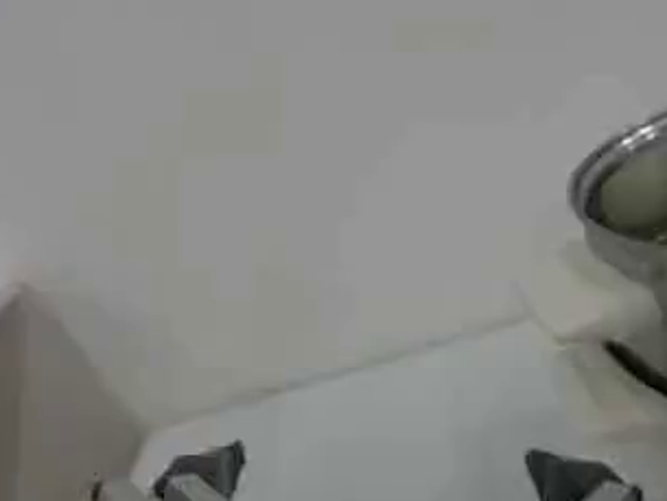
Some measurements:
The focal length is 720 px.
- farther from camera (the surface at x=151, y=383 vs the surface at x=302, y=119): The surface at x=151, y=383
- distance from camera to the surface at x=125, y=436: 31.9 in
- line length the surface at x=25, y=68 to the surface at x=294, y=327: 14.1 in
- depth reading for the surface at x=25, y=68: 27.2 in
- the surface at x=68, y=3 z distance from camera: 26.3 in
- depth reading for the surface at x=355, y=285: 28.8 in
